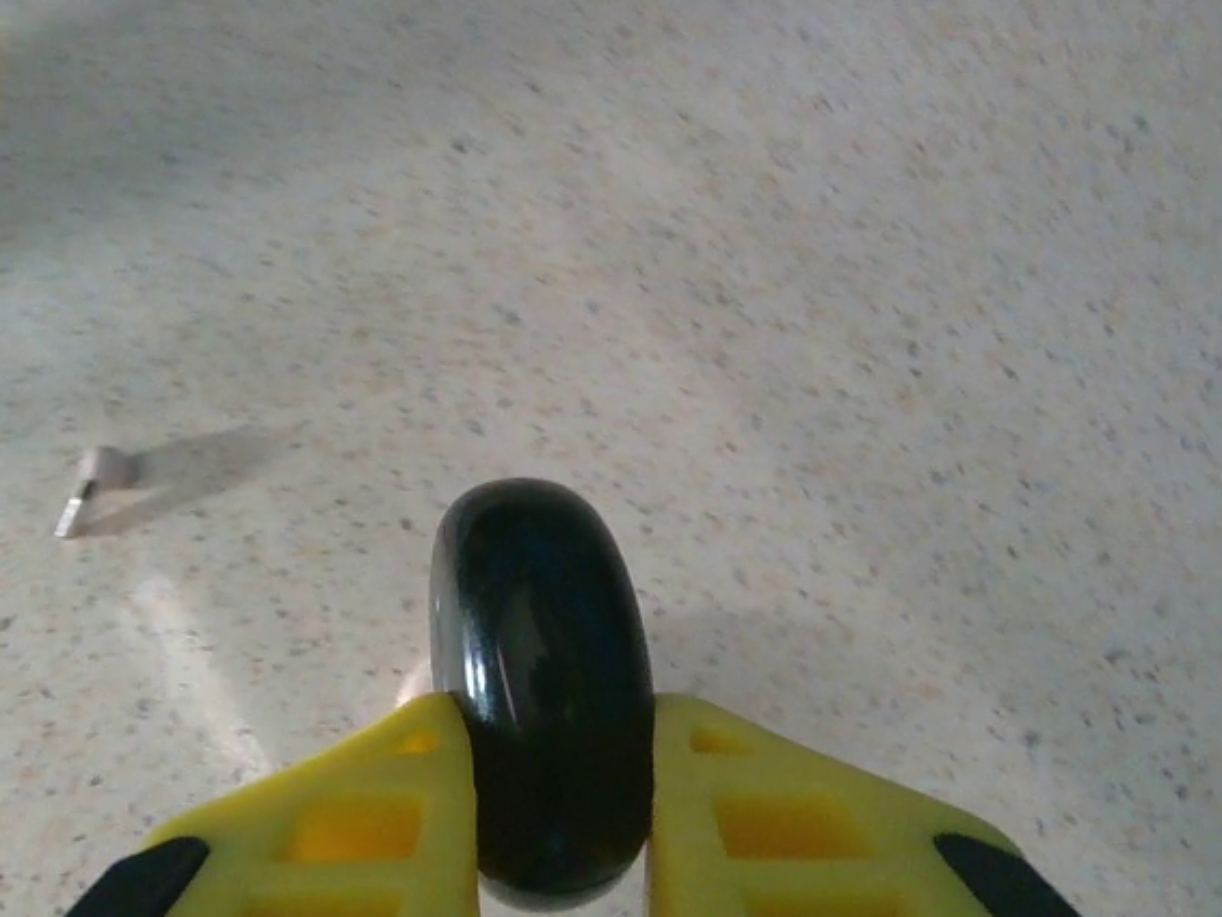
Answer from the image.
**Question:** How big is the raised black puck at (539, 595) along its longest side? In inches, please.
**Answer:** 1.8 inches

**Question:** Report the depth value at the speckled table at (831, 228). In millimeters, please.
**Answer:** 269 millimeters

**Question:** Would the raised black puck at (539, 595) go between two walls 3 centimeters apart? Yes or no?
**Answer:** yes

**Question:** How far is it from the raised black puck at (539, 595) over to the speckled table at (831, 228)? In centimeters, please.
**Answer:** 21.9 centimeters

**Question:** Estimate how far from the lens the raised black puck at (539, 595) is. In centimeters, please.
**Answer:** 8.7 centimeters

